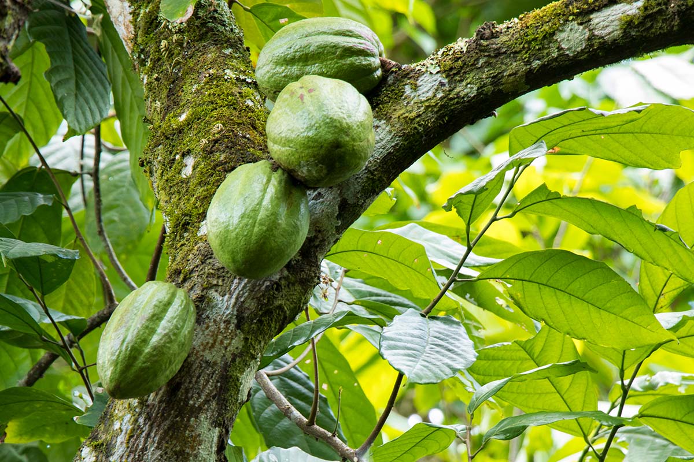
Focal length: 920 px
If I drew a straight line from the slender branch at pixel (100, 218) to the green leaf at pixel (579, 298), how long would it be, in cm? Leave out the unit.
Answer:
80.7
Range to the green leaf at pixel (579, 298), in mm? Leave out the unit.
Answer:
1119
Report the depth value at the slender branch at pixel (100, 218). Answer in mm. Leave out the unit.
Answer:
1522
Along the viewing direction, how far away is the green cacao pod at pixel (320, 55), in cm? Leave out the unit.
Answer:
104.3
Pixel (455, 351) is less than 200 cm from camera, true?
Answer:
Yes
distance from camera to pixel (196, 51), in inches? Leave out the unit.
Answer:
45.1
